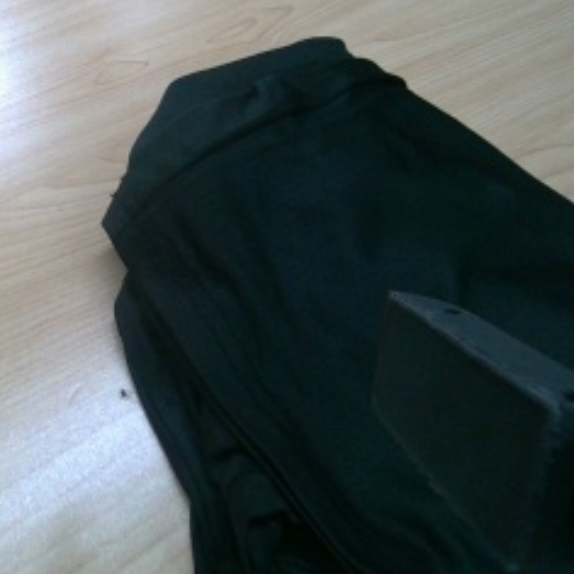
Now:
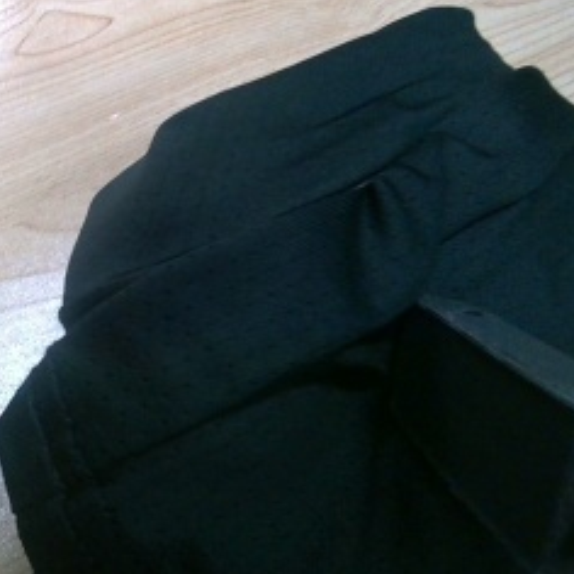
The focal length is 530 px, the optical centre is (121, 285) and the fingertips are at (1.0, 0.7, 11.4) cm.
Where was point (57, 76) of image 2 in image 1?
[118, 92]
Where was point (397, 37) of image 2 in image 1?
[294, 49]
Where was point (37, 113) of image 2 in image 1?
[109, 109]
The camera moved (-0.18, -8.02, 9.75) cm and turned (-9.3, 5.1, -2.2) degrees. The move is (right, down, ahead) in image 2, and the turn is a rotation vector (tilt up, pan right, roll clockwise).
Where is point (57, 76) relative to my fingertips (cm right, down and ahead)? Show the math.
In image 1: (118, 92)
Lens distortion: small
Corrected for the turn = (118, 92) rotated by (9.3, -5.1, 2.2) degrees = (78, -15)
Disparity in y = -15 - 76 = -91 px
Pixels from centre = -15 - 285 = -300 px
Depth = (focal length * move down - pixels from centre * move ahead) / disparity = (530 * (-8.02) - (-300) * 9.75) / (-91) = (-4250.6 - (-2925)) / (-91) = -1325.6 / (-91) = 14.6 cm
Right of the camera = (x - centre x) * depth / focal length = (57 - 121) * 14.6 / 530 = -1.8 cm
Down from the camera = (y - centre y) * depth / focal length = (76 - 285) * 14.6 / 530 = -5.8 cm
From the fingertips = (right, down, depth) - fingertips = (-1.8, -5.8, 14.6) - (1.0, 0.7, 11.4) = (-2.8, -6.5, 3.2) cm
Is that point where the fingertips would close? no
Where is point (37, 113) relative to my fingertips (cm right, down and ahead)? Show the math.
In image 1: (109, 109)
Lens distortion: small
Corrected for the turn = (109, 109) rotated by (9.3, -5.1, 2.2) degrees = (68, 4)
Disparity in y = 4 - 113 = -109 px
Pixels from centre = 4 - 285 = -281 px
Depth = (focal length * move down - pixels from centre * move ahead) / disparity = (530 * (-8.02) - (-281) * 9.75) / (-109) = (-4250.6 - (-2739.75)) / (-109) = -1510.85 / (-109) = 13.9 cm
Right of the camera = (x - centre x) * depth / focal length = (37 - 121) * 13.9 / 530 = -2.2 cm
Down from the camera = (y - centre y) * depth / focal length = (113 - 285) * 13.9 / 530 = -4.5 cm
From the fingertips = (right, down, depth) - fingertips = (-2.2, -4.5, 13.9) - (1.0, 0.7, 11.4) = (-3.2, -5.2, 2.5) cm
Is that point where the fingertips would close? no
